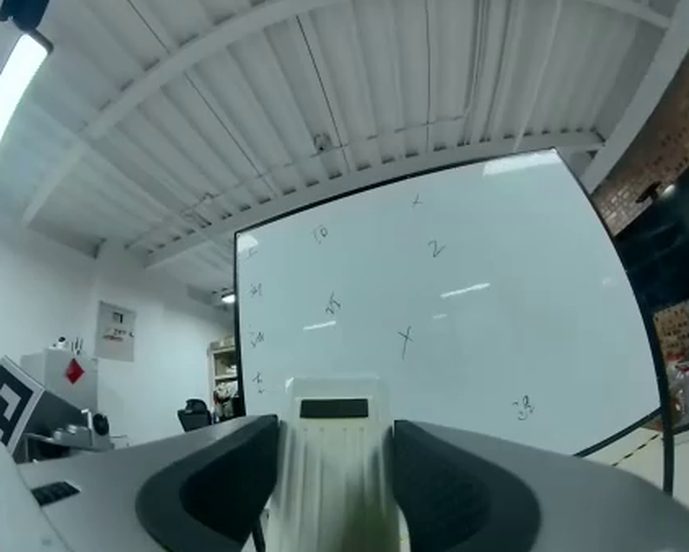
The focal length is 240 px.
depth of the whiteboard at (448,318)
0.58 m
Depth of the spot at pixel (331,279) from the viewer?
0.70 m
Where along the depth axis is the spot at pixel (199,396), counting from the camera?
2.94 m
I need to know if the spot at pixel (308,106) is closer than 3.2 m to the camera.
yes
